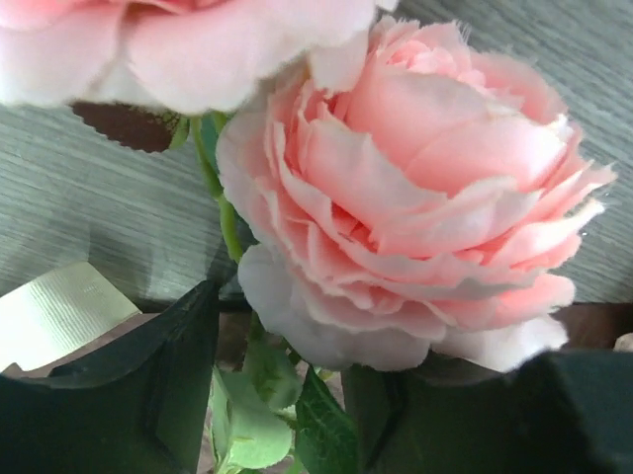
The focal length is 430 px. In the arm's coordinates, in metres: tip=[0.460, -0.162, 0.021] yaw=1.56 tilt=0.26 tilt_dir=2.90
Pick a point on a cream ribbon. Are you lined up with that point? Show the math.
Cream ribbon: at (64, 308)
Spot straight below the gripper: (274, 290)
Error right in the picture: about -0.062 m
Error up in the picture: about 0.012 m (measured in the arm's xy plane; from this camera angle, the point appears below the landing spot)
Picture right, in the arm's axes = (cos(yaw), sin(yaw)) = (cos(1.56), sin(1.56)) = (0.011, 1.000)
Picture up, in the arm's axes = (-sin(yaw), cos(yaw)) = (-1.000, 0.011)
Move = error right * picture right + error up * picture up = -0.062 * (0.011, 1.000) + 0.012 * (-1.000, 0.011) = (-0.013, -0.062) m
New position = tip + move = (0.460, -0.162) + (-0.013, -0.062) = (0.447, -0.224) m
Distance to move = sqrt((-0.013)^2 + (-0.062)^2) = 0.063 m
Lined up (within 0.02 m)? 0.063 >= 0.02, so no
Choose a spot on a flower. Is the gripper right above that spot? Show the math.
Flower: at (408, 183)
Spot straight below the gripper: (274, 290)
Error right in the picture: about 0.019 m
Error up in the picture: about 0.069 m
Picture right, in the arm's axes = (cos(yaw), sin(yaw)) = (cos(1.56), sin(1.56)) = (0.011, 1.000)
Picture up, in the arm's axes = (-sin(yaw), cos(yaw)) = (-1.000, 0.011)
Move = error right * picture right + error up * picture up = 0.019 * (0.011, 1.000) + 0.069 * (-1.000, 0.011) = (-0.069, 0.020) m
New position = tip + move = (0.460, -0.162) + (-0.069, 0.020) = (0.391, -0.142) m
Distance to move = sqrt((-0.069)^2 + 0.020^2) = 0.072 m
Lined up (within 0.02 m)? 0.072 >= 0.02, so no
